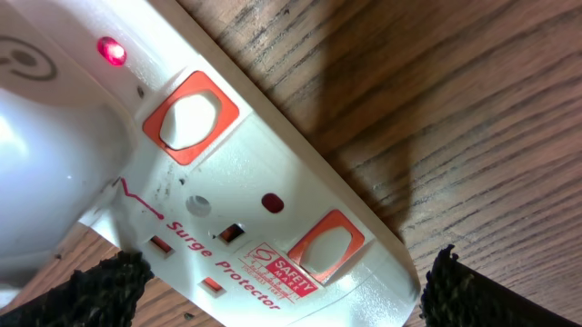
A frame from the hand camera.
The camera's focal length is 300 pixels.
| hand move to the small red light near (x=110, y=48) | left by 0.041 m; up by 0.067 m; forward by 0.001 m |
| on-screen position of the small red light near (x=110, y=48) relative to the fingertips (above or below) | above |
